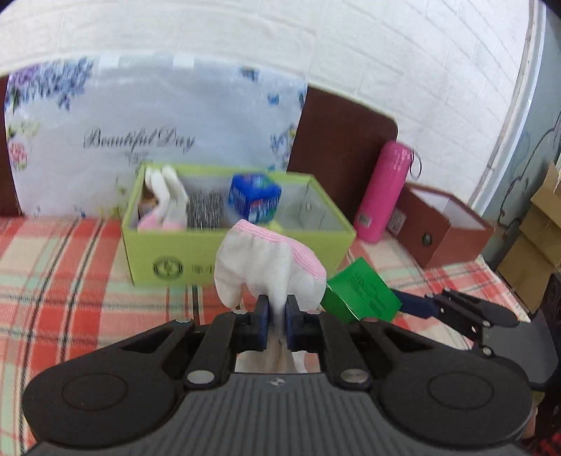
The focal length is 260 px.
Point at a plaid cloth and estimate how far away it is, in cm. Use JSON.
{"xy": [70, 281], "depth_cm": 24.7}
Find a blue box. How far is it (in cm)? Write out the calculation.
Position in the image: (254, 200)
Opposite edges: (229, 189), (277, 205)
Span in the image = sqrt((277 - 229)^2 + (205 - 189)^2) = 51 px
Actual span ≈ 7.1 cm
Distance = focal length * actual span / span in the image = 260 * 7.1 / 51 = 36.2 cm
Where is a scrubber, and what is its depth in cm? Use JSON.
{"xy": [205, 212], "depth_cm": 35.8}
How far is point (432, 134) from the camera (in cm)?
49.4
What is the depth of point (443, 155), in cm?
54.5
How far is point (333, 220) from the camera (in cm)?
37.0
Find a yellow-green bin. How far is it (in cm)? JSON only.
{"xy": [201, 252], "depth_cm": 27.4}
